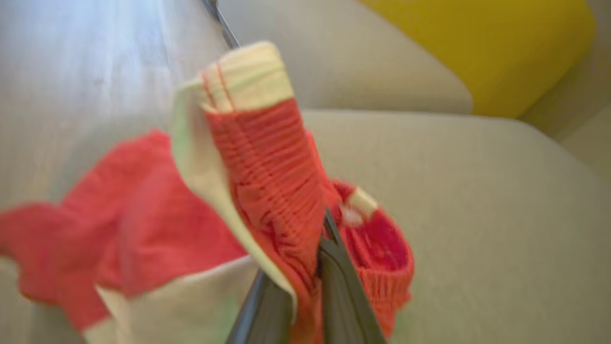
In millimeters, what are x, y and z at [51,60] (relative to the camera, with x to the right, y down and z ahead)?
(-865, -384, 769)

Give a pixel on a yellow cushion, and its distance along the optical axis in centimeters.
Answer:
(477, 43), 78.8 centimeters

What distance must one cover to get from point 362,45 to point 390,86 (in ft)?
0.61

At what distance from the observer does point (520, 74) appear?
0.82 metres

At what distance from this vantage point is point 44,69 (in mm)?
731

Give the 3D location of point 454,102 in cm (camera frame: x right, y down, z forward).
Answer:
(41.6, -19.5, 65.2)

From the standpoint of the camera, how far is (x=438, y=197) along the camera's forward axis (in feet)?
0.86

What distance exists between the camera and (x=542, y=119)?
939 mm

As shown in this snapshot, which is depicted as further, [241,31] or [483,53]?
[241,31]

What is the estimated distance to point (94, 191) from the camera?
5.91 inches

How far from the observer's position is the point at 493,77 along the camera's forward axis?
800 mm

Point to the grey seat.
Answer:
[477,215]

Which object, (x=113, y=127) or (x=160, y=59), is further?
(x=160, y=59)

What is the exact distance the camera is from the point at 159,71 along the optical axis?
91.0cm

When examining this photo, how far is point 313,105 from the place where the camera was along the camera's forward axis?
1.907ft

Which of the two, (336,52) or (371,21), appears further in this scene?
(371,21)

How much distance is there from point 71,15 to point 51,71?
510mm

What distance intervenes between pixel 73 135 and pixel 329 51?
2.289 feet

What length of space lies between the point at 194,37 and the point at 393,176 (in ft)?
4.38
